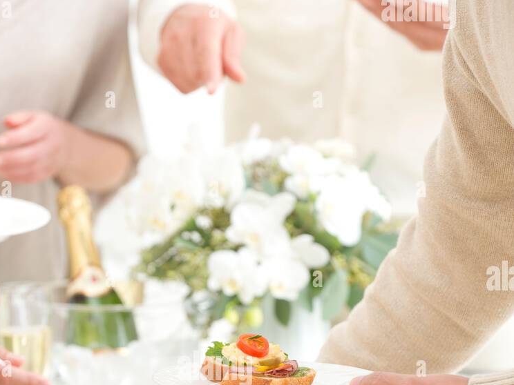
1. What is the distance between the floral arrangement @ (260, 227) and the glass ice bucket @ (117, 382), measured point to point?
0.27 m
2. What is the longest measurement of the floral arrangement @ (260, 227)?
0.30 m
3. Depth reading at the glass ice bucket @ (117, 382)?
2.01 m
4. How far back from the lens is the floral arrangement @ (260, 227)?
1.88 m
